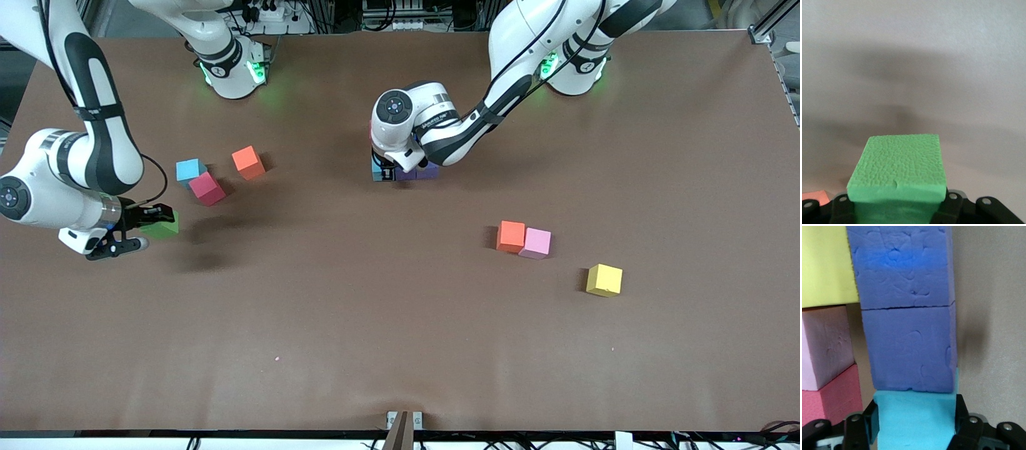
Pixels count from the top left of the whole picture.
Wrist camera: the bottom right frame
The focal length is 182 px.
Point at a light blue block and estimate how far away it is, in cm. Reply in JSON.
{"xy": [915, 422], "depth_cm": 13.5}
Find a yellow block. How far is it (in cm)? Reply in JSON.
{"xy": [815, 266], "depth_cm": 11.5}
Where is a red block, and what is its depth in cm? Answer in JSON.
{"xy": [806, 410], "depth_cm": 14.6}
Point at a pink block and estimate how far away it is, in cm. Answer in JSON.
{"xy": [815, 347], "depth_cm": 13.8}
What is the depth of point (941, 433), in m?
0.135
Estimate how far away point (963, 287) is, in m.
0.157
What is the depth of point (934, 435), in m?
0.136
